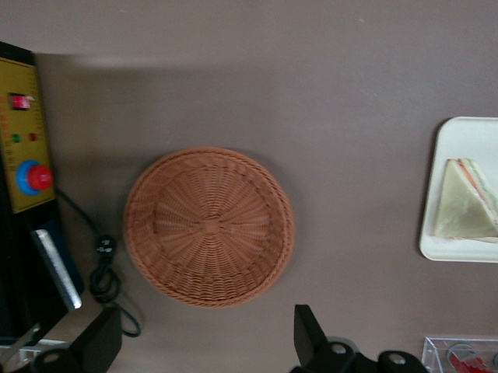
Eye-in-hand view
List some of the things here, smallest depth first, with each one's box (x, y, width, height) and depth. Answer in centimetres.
black yellow control box: [0, 43, 79, 301], 49.6 cm
white rectangular plate: [419, 117, 79, 146], 52.2 cm
brown wicker basket: [124, 148, 170, 160], 56.0 cm

